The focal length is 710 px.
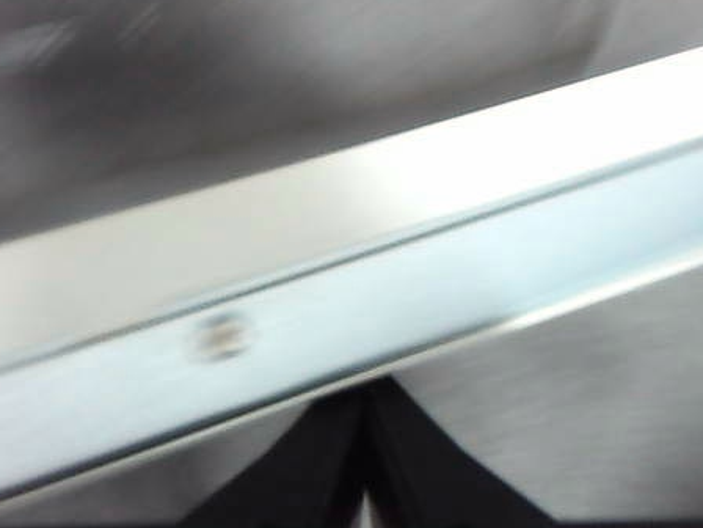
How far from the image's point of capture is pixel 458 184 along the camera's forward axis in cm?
11.9

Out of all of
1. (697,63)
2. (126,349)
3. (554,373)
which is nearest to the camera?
(126,349)

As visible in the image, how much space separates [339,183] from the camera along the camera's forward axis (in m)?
0.117

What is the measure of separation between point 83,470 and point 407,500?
4.9 cm

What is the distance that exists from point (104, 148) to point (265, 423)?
8.8cm

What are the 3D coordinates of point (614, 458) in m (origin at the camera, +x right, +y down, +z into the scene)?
(0.071, 0.052, 0.194)

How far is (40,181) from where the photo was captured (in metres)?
0.190

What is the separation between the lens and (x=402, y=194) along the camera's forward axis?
118mm

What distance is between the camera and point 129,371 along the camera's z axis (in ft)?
0.348

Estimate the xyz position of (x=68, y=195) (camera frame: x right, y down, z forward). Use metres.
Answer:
(-0.075, -0.018, 0.191)

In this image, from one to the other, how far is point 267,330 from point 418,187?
0.034m

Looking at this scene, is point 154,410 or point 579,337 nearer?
point 154,410

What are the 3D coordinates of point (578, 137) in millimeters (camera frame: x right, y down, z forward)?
(40, -22, 124)

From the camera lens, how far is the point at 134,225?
111mm

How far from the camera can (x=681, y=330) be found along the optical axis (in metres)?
0.207

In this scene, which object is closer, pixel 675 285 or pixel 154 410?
pixel 154 410

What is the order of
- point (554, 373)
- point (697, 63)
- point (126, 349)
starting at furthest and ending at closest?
1. point (554, 373)
2. point (697, 63)
3. point (126, 349)

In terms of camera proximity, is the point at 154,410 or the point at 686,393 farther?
the point at 686,393

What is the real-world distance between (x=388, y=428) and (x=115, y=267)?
4.7 cm

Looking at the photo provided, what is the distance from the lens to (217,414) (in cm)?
10.8

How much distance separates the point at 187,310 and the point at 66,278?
0.018 metres

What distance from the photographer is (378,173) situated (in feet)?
0.388

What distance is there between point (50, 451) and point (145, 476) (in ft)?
0.256
